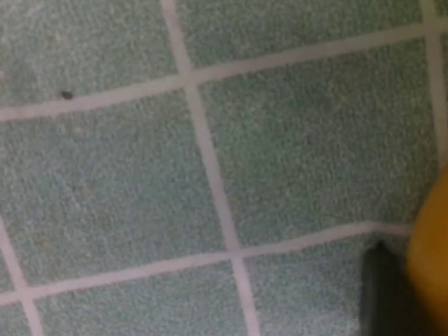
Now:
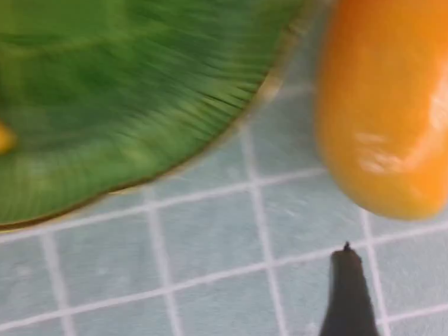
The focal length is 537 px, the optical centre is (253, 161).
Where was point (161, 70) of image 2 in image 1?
out of view
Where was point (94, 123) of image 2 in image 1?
out of view
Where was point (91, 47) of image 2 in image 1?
out of view
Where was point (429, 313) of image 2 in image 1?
out of view
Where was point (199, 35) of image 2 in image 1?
out of view
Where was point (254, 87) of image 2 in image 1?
out of view
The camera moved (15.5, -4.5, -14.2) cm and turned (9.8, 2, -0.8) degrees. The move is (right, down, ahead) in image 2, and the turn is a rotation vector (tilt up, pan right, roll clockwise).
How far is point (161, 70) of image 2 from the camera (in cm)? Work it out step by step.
Match in image 1: out of view, so can't triangulate
Depth ≈ 24.6 cm
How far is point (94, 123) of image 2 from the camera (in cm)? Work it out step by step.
Match in image 1: out of view, so can't triangulate
Depth ≈ 24.4 cm
